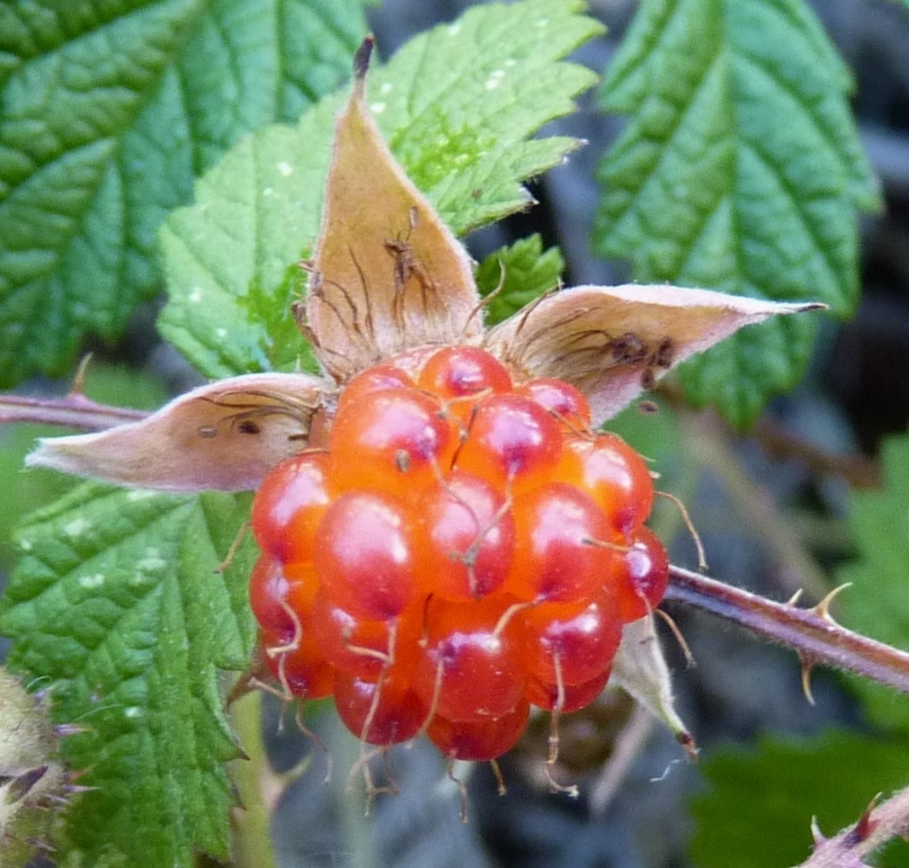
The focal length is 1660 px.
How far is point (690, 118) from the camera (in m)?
0.088
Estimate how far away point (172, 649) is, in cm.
6.5
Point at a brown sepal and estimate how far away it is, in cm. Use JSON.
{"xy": [383, 256], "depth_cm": 5.9}
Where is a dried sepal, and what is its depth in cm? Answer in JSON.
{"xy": [621, 336], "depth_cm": 5.8}
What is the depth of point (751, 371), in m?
0.087
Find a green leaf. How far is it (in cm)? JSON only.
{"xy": [518, 275], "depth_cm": 6.8}
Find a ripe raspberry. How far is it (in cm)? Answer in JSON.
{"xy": [454, 554], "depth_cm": 5.0}
